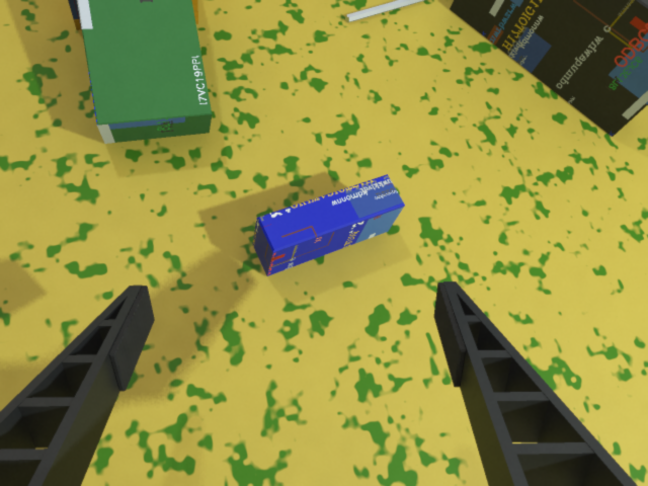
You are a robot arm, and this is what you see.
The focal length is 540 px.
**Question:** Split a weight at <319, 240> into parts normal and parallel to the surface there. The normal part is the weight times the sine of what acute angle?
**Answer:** ~1 deg

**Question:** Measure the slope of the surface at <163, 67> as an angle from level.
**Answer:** ~18 deg

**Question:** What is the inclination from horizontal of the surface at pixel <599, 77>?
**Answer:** ~90 deg

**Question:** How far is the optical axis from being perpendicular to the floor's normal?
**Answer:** ~63 deg

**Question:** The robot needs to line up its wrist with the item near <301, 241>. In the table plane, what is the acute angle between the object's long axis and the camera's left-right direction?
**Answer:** ~26 deg

